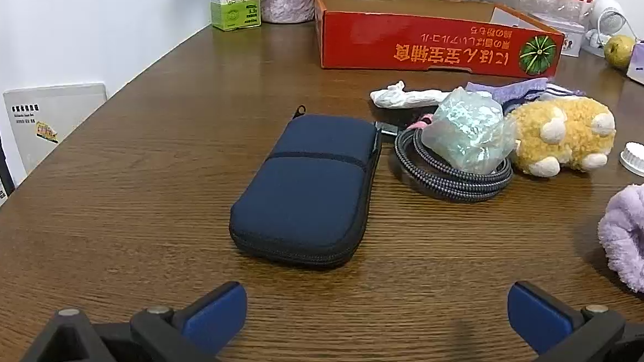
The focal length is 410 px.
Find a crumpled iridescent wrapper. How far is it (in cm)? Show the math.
Position in the image: (470, 139)
Opposite edges: (439, 106), (505, 158)
Span in the image = sqrt((505 - 439)**2 + (158 - 106)**2) = 84 px
Actual span ~ 5.8 cm
Distance = focal length * actual span / span in the image = 410 * 5.8 / 84 = 28.3 cm
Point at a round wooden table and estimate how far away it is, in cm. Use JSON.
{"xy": [159, 159], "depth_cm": 28.7}
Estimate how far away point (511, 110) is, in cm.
32.6
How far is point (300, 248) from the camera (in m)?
0.195
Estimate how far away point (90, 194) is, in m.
0.242
